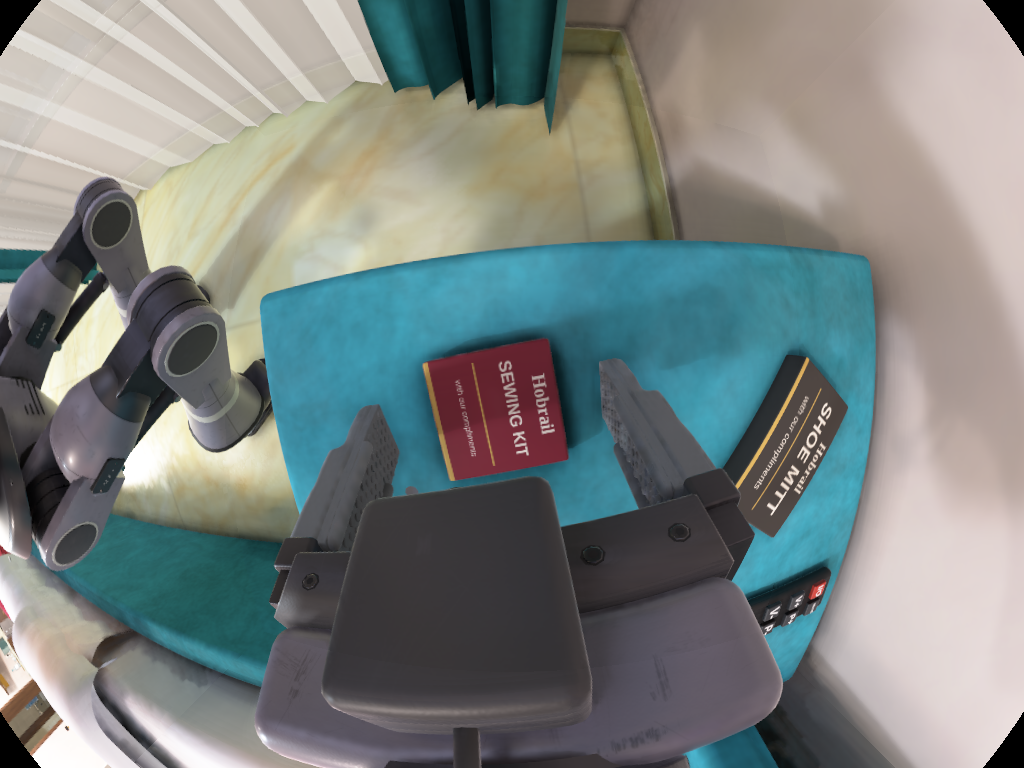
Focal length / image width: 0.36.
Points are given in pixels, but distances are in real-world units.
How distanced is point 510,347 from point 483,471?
0.061m

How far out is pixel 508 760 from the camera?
0.105 ft

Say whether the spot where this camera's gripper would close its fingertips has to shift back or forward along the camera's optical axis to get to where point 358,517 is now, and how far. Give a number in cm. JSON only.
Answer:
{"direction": "back", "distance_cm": 4.8}

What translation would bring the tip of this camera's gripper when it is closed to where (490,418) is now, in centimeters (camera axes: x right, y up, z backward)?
(-0.2, -0.5, -1.3)

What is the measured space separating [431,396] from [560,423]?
62mm

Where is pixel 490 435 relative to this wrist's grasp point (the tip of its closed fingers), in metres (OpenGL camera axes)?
(-0.002, -0.013, -0.014)

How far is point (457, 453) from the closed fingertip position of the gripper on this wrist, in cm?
3.2

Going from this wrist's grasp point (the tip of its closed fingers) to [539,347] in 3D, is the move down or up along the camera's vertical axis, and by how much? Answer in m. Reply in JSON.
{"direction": "up", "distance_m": 0.028}

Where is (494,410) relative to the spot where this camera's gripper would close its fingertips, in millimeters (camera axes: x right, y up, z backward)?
(0, -1, -12)

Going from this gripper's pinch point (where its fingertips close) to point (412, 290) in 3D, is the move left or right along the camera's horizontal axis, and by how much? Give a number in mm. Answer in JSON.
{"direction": "left", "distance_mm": 42}

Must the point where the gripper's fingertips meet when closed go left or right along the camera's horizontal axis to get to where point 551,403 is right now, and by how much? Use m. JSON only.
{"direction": "right", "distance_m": 0.027}

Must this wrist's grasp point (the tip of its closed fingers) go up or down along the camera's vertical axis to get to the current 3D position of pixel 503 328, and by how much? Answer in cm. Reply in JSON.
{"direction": "up", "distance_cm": 3.8}

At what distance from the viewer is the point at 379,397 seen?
183mm

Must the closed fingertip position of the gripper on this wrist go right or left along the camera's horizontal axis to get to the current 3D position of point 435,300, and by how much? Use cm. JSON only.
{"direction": "left", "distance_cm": 3.0}

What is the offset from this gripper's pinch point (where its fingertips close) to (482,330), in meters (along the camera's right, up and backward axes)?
(-0.006, 0.038, -0.021)

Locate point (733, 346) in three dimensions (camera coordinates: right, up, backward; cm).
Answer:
(12.5, 2.1, -18.1)

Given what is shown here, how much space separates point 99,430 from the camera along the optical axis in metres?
0.218

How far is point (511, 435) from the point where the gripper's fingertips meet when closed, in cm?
2.1

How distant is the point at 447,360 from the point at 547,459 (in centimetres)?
6.7

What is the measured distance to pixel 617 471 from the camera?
7.47 inches
